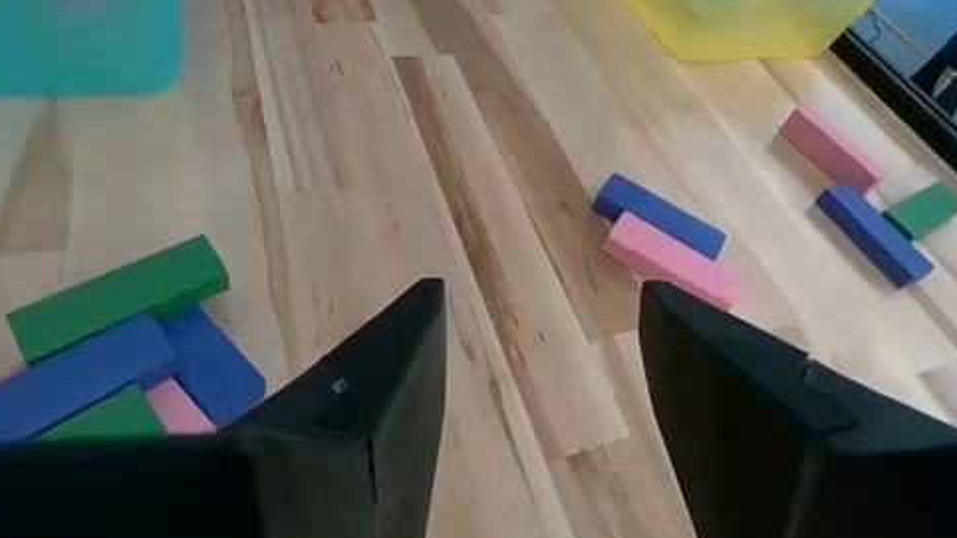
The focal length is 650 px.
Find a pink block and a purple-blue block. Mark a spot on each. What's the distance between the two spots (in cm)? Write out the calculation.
Pink block: pixel (638, 245), depth ≈ 35.1 cm
Purple-blue block: pixel (854, 215), depth ≈ 41.2 cm
Difference across the image ≈ 15.3 cm
Depth difference = 41.2 - 35.1 = 6.1 cm
Total distance = √(difference across the image² + depth difference²) = √(15.3² + 6.1²) = 16.5 cm
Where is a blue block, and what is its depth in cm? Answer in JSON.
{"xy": [122, 356], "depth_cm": 23.4}
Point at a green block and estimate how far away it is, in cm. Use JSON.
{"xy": [171, 280], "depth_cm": 25.9}
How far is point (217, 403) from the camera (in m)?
0.24
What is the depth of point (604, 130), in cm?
43.6
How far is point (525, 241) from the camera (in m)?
0.35
